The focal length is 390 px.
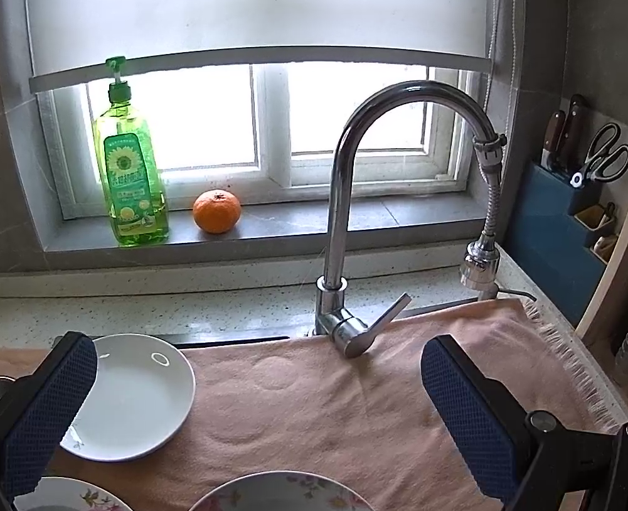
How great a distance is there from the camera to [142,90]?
0.555 m

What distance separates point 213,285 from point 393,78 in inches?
19.42

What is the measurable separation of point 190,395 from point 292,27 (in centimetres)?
49.6

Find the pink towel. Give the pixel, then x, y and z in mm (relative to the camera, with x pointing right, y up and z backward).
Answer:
(318, 415), at (9, -170, -389)

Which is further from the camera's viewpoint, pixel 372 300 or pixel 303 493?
pixel 372 300

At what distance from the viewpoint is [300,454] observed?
35.1 centimetres

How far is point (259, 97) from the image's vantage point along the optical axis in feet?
1.934

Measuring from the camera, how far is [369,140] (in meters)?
0.742

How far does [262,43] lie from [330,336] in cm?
41.2

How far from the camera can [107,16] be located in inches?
16.16

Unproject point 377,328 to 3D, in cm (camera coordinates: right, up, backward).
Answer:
(7.6, -8.5, -44.8)

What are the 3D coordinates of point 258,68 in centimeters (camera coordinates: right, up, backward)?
(-8.3, 29.8, -56.4)

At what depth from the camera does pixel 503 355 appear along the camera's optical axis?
0.456m

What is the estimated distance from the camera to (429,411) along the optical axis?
15.43 inches

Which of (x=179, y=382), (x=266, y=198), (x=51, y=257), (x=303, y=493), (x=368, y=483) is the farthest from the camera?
(x=266, y=198)

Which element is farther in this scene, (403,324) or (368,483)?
(403,324)

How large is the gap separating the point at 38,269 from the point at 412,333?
0.595m

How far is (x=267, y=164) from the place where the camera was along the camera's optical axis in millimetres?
655
